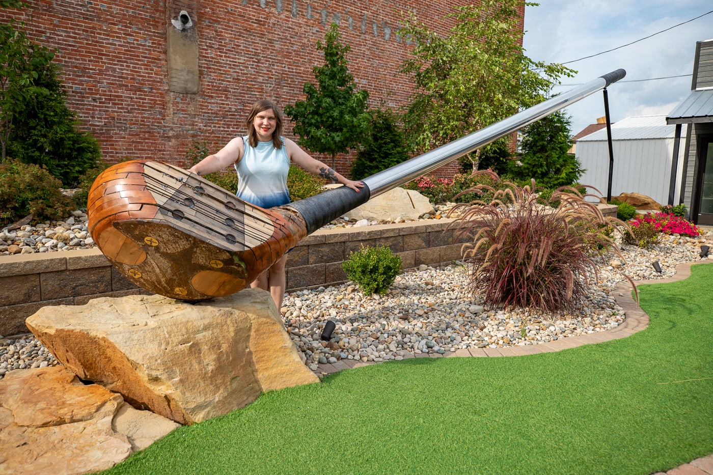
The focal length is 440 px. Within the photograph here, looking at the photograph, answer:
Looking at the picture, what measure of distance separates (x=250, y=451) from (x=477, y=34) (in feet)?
36.6

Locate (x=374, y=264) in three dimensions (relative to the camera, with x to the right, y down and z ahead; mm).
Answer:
(180, 276, 4500)

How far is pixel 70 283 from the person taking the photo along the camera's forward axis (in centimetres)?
344

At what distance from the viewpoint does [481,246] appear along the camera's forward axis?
4824 millimetres

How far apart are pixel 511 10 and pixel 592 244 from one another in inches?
372

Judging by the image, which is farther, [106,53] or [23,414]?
[106,53]

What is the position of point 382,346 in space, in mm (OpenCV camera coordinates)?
(203, 844, 3406)

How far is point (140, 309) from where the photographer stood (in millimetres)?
2301

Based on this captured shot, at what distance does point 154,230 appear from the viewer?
5.65ft

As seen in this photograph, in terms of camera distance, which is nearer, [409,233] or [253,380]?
[253,380]

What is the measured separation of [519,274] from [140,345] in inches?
125

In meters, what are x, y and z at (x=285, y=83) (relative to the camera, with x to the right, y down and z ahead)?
(-1.63, -3.57, 10.19)

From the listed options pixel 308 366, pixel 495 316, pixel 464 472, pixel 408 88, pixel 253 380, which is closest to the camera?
pixel 464 472

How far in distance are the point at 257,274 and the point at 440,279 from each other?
373cm

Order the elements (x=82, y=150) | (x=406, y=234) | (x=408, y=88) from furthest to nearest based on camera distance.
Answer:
(x=408, y=88) > (x=82, y=150) > (x=406, y=234)

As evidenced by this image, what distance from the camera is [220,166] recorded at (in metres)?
2.50

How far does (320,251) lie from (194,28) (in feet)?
21.1

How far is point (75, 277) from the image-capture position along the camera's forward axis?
3459mm

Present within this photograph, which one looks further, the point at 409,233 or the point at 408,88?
the point at 408,88

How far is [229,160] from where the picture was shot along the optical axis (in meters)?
2.61

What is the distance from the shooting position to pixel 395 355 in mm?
3303

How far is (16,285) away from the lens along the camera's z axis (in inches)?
126

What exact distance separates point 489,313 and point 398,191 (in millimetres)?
3272
